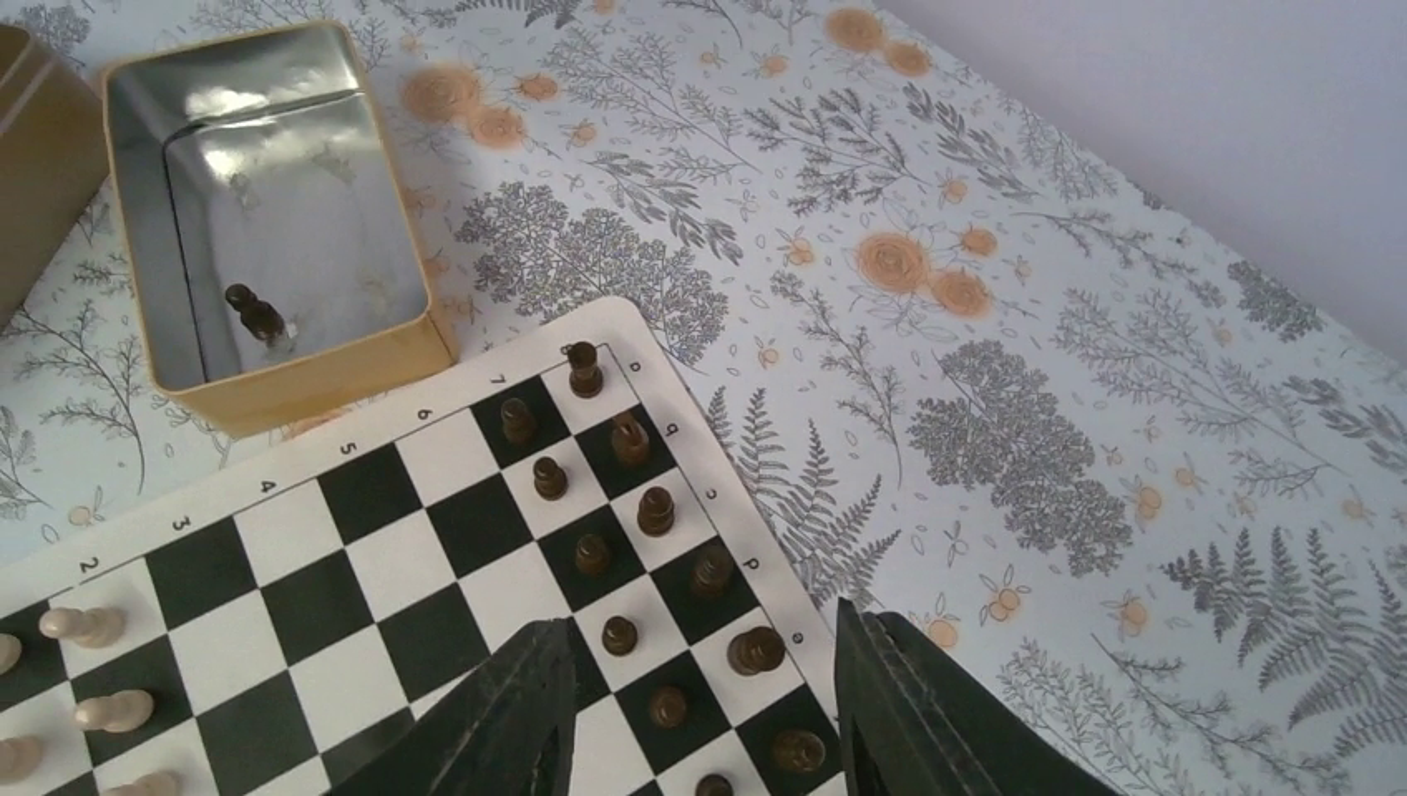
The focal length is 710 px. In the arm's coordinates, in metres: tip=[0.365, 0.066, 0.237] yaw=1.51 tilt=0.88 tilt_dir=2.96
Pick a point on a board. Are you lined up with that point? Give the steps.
Board: pixel (319, 581)
Spot straight below the gripper: (654, 707)
Offset right in the picture ≈ -0.146 m
Offset up in the picture ≈ 0.048 m
Picture right, in the arm's axes = (cos(yaw), sin(yaw)) = (cos(1.51), sin(1.51)) = (0.061, 0.998)
Picture up, in the arm's axes = (-sin(yaw), cos(yaw)) = (-0.998, 0.061)
Move = offset right × picture right + offset up × picture up = -0.146 × (0.061, 0.998) + 0.048 × (-0.998, 0.061) = (-0.057, -0.143) m
Goal = tip + move = (0.365, 0.066) + (-0.057, -0.143) = (0.308, -0.077) m
Length of the move = √((-0.057)² + (-0.143)²) = 0.154 m
Lined up (within 0.02 m)? 0.154 ≥ 0.02, so no
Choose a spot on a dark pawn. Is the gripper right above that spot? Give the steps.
Dark pawn: pixel (583, 380)
Spot straight below the gripper: (654, 707)
Offset right in the picture ≈ -0.040 m
Offset up in the picture ≈ 0.144 m
Picture right, in the arm's axes = (cos(yaw), sin(yaw)) = (cos(1.51), sin(1.51)) = (0.061, 0.998)
Picture up, in the arm's axes = (-sin(yaw), cos(yaw)) = (-0.998, 0.061)
Move = offset right × picture right + offset up × picture up = -0.040 × (0.061, 0.998) + 0.144 × (-0.998, 0.061) = (-0.146, -0.031) m
Goal = tip + move = (0.365, 0.066) + (-0.146, -0.031) = (0.219, 0.035) m
Length of the move = √((-0.146)² + (-0.031)²) = 0.149 m
Lined up (within 0.02 m)? 0.149 ≥ 0.02, so no
